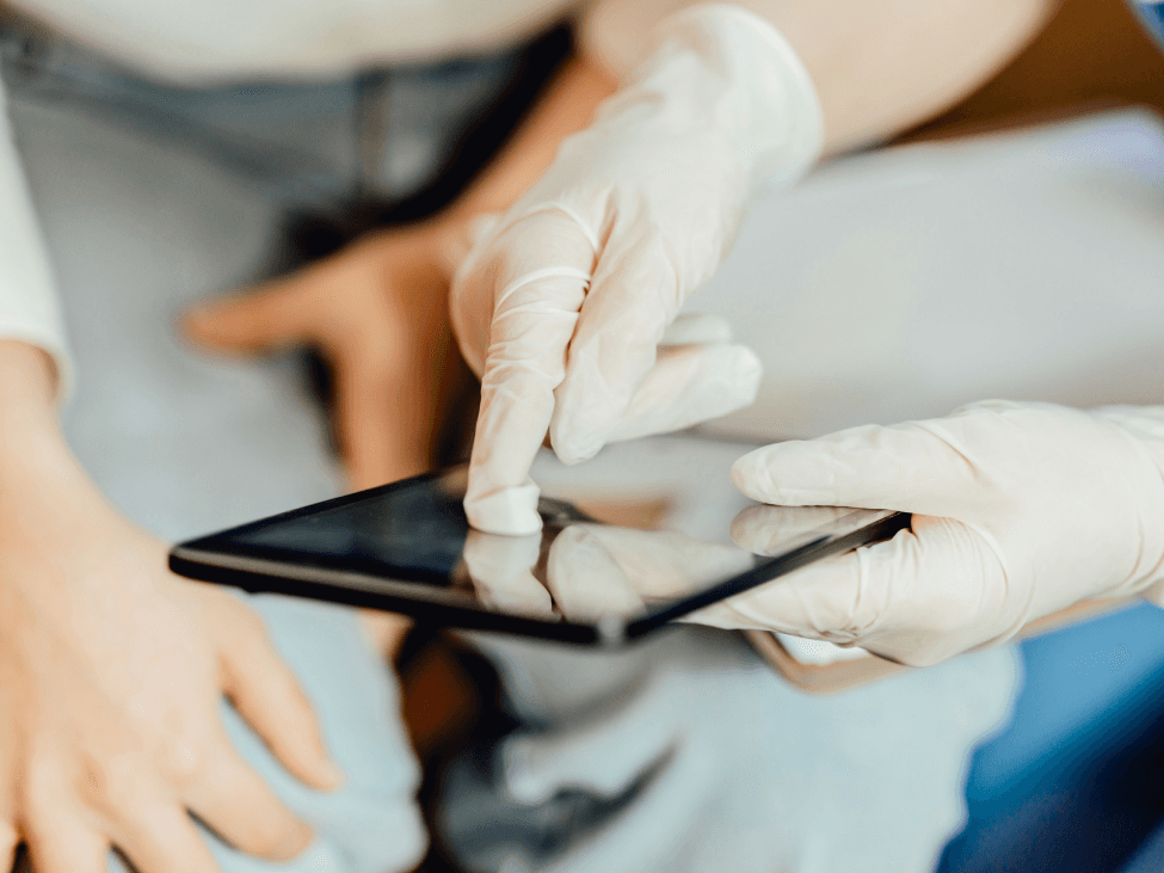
The span of the digital tablet along its longest direction is 0.20 metres.
Along the camera's viewing axis, the white latex glove near <1026, 518> is 0.42 metres out.
